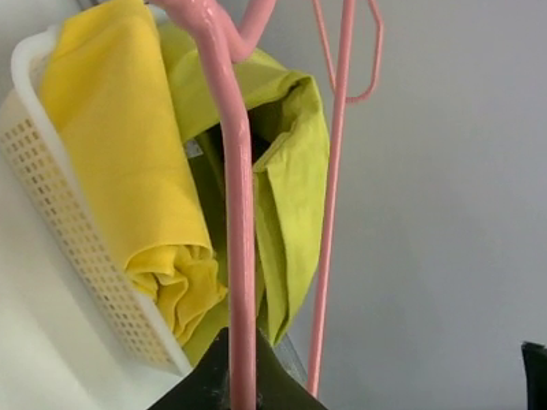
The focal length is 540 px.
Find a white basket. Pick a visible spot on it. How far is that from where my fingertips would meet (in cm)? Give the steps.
Where the fingertips would meet: pixel (241, 341), depth ≈ 14.9 cm
White basket: pixel (60, 190), depth ≈ 44.4 cm
Forward = object depth - fingertip depth = 44.4 - 14.9 = 29.5 cm
Right of the fingertips ≈ -14.9 cm
Down from the fingertips ≈ -8.8 cm
Straight-line distance = √(forward² + right² + down²) = √(29.5² + (-14.9)² + (-8.8)²) = 34.2 cm
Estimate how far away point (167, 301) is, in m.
0.452
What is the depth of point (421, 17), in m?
0.530
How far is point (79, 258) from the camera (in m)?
0.505
